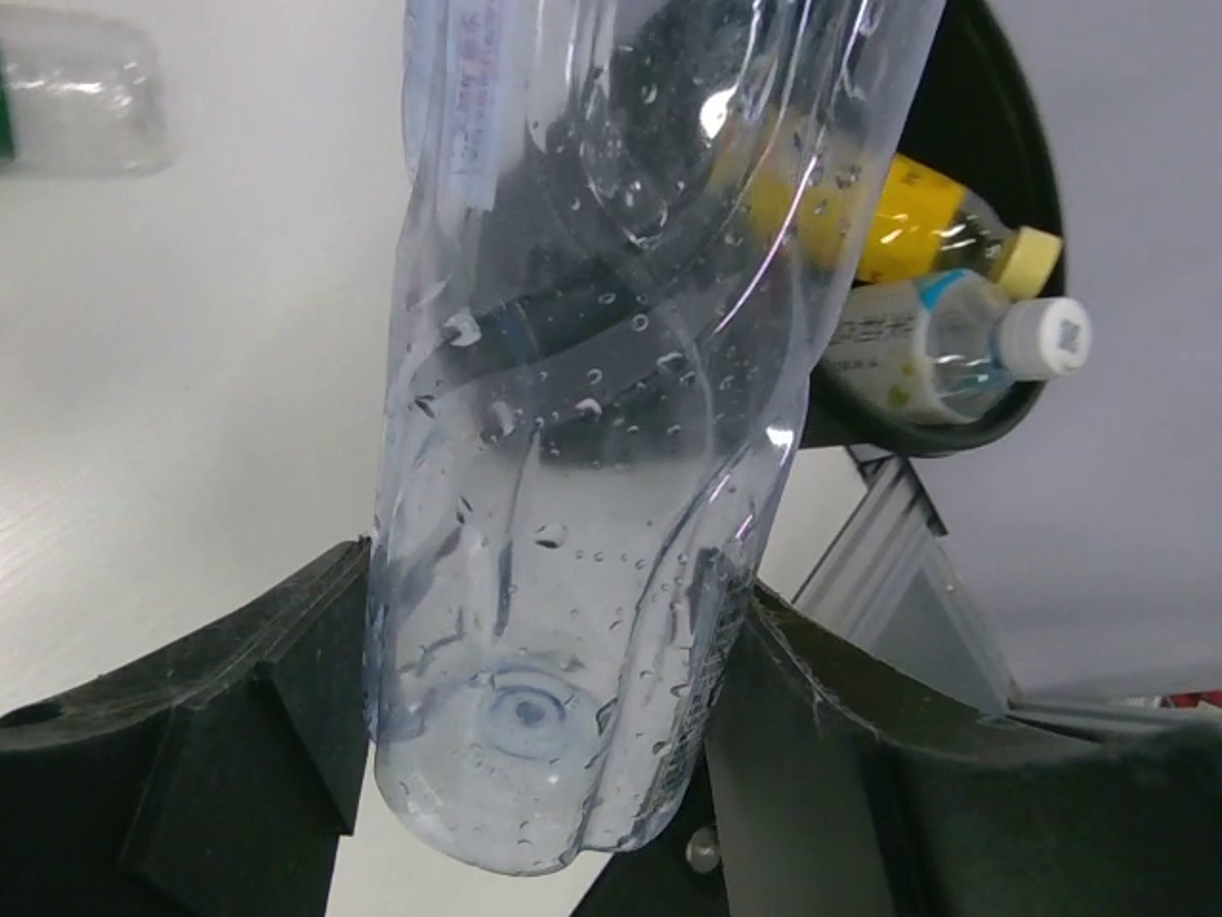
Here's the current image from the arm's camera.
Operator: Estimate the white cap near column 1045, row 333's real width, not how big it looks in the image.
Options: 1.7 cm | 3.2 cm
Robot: 3.2 cm
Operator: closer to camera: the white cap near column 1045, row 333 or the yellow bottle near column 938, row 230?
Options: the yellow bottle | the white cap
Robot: the white cap
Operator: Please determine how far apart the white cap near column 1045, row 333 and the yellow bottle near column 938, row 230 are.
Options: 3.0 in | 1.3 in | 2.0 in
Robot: 3.0 in
